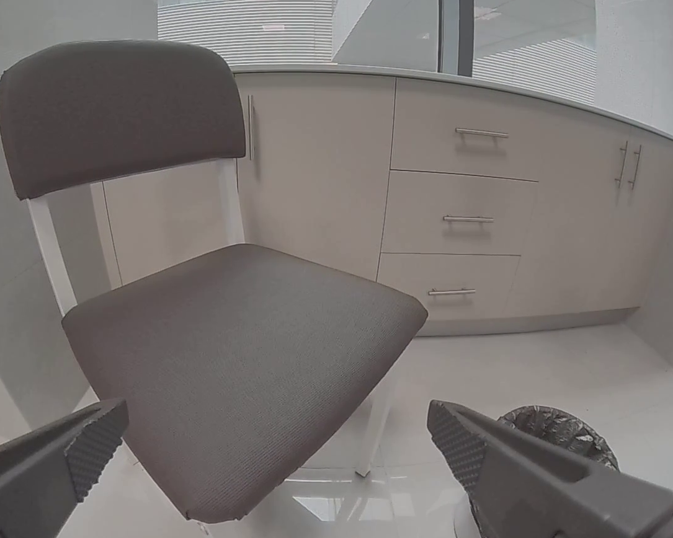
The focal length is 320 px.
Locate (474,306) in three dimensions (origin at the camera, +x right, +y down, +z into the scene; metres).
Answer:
(0.439, 0.119, 1.005)

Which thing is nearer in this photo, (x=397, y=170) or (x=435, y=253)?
(x=397, y=170)

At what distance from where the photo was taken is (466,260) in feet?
3.03

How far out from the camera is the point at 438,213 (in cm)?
84.9

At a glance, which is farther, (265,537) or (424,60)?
(424,60)

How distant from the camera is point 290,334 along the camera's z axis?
0.35 metres

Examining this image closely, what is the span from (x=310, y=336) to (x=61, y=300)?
1.159 feet

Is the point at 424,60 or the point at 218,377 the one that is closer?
the point at 218,377

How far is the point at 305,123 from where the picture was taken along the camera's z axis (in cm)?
70.6

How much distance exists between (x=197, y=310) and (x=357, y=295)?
21.0 centimetres

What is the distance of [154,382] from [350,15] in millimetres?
1341

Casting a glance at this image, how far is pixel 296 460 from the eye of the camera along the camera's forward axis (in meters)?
0.23

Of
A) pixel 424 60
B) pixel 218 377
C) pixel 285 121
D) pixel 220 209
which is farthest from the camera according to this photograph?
pixel 424 60

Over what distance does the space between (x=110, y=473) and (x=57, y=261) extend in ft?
1.66

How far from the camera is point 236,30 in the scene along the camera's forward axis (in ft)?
3.37

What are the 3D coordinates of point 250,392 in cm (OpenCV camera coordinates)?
(-7.3, 11.0, 26.7)

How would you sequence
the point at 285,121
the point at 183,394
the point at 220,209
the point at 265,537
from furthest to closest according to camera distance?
the point at 220,209 → the point at 285,121 → the point at 265,537 → the point at 183,394

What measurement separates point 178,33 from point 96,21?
1.570 feet

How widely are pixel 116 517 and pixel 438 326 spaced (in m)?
1.04

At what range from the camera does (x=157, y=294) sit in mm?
394

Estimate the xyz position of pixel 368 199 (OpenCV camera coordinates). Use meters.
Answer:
(0.084, -0.174, 0.811)

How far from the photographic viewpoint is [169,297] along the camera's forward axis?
0.39 m

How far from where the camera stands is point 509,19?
3.437ft
